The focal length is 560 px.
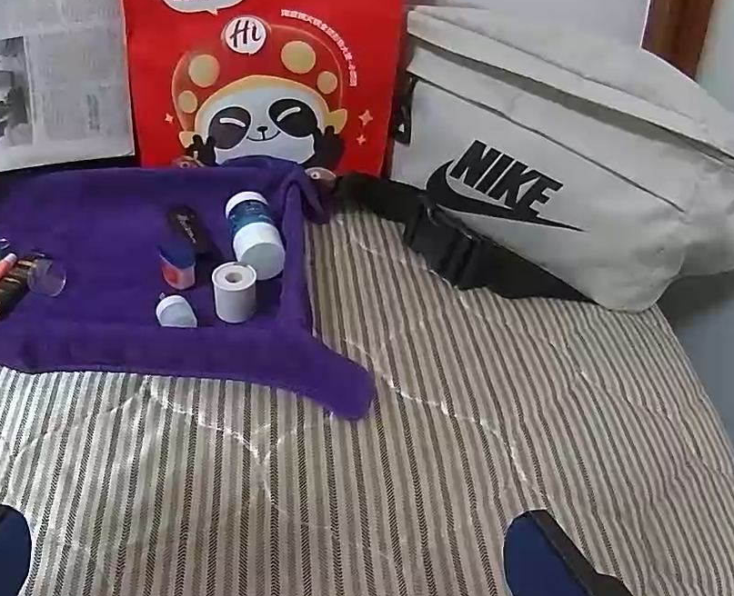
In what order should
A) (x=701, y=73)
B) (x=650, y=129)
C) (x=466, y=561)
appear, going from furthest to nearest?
1. (x=701, y=73)
2. (x=650, y=129)
3. (x=466, y=561)

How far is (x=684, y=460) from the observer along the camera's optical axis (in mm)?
337

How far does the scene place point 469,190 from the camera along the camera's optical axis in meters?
0.460

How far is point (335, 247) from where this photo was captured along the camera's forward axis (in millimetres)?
458

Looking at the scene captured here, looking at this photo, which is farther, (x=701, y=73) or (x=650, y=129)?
(x=701, y=73)

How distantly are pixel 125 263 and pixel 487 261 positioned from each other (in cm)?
28.2

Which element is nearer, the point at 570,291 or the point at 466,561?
the point at 466,561

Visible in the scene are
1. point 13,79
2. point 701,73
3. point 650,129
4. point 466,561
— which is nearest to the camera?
point 466,561

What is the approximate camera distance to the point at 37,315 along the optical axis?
352 millimetres

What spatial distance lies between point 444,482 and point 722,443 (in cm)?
23.5

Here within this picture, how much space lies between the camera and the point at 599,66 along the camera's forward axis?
1.205ft

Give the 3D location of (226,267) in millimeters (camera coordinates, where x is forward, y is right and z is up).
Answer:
(371, -95, 21)

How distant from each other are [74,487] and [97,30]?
36.3 cm

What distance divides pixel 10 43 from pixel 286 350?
36.4 centimetres

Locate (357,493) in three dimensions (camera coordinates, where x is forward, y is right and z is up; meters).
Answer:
(0.290, -0.003, -0.106)

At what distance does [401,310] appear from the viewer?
409mm

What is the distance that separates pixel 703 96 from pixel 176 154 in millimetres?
438

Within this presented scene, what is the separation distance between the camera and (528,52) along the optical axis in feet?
1.287

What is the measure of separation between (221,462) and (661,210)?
350mm

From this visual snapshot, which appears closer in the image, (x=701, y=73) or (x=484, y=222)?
(x=484, y=222)

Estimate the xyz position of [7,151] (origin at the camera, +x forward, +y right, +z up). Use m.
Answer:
(0.410, -0.312, 0.141)

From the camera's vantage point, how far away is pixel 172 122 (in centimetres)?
44.8

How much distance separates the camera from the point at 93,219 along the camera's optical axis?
17.47 inches
